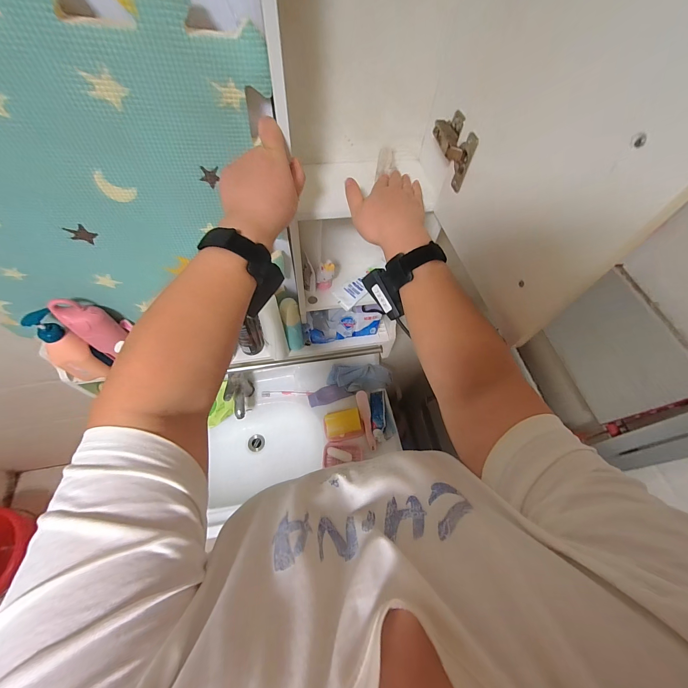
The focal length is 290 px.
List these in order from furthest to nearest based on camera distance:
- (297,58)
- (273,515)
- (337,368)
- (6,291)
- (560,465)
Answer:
1. (337,368)
2. (6,291)
3. (297,58)
4. (273,515)
5. (560,465)

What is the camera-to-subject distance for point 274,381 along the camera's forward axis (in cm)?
104.7

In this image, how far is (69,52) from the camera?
0.27 m

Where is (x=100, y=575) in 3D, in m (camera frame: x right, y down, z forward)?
(-0.121, 0.115, 0.145)

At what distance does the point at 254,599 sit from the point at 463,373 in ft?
0.77

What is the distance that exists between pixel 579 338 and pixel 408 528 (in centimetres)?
56.3

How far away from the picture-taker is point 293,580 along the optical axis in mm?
180

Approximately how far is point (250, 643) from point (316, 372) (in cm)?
92.1

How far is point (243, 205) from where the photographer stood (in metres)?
0.30

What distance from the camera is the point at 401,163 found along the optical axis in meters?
0.49

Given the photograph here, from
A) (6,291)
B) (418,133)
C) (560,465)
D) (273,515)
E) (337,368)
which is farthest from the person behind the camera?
(337,368)

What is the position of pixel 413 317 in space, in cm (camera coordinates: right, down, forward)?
(7.7, -2.9, 32.0)

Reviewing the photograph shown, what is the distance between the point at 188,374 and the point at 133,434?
0.05 m

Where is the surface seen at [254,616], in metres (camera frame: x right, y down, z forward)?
(-0.049, 0.148, 0.158)

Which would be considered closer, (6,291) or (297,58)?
(297,58)

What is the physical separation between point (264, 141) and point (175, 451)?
0.998 feet

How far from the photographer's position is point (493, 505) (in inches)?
8.32

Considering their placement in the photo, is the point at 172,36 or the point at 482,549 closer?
the point at 482,549

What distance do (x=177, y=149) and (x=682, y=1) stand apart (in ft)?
1.47

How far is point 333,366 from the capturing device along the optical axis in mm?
1018

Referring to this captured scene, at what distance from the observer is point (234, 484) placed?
105.2 cm

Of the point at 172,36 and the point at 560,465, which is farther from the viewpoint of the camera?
the point at 172,36

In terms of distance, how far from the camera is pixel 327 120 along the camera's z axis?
0.41 meters
